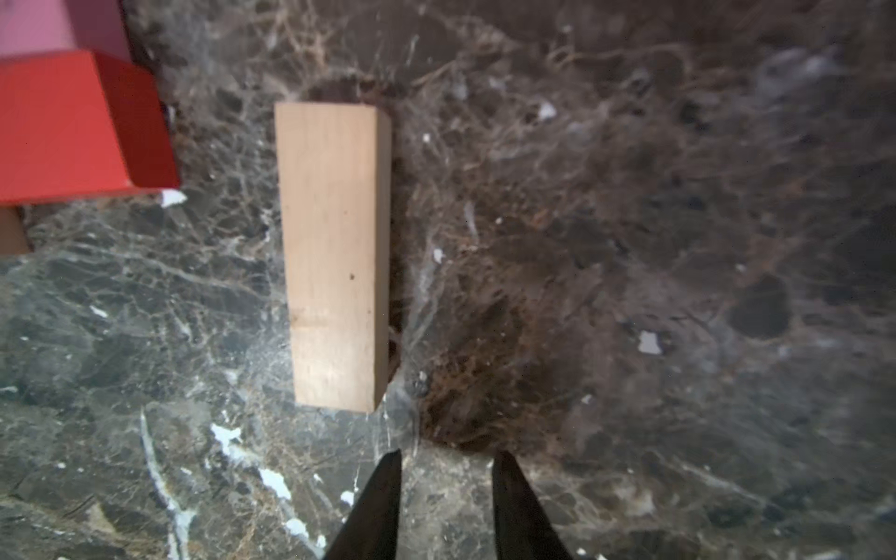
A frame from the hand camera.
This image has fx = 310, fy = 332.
What's the remaining forward stroke to the pink block at column 88, row 20? I need it in cm. Roughly is fine. Answer: Approx. 3 cm
How far away is the plain tan block at column 334, row 141 from the hand's fingertips? I need it in cm. Roughly is fine. Answer: Approx. 9 cm
Before approaching the pink block at column 88, row 20, how far must I move horizontally and vertically to be lined up? I need it in cm. Roughly is fine. Answer: Left 9 cm and up 11 cm
How much space is there between your fingertips and the red block at column 82, row 129? I need it in cm. Roughly is fine. Answer: Approx. 13 cm
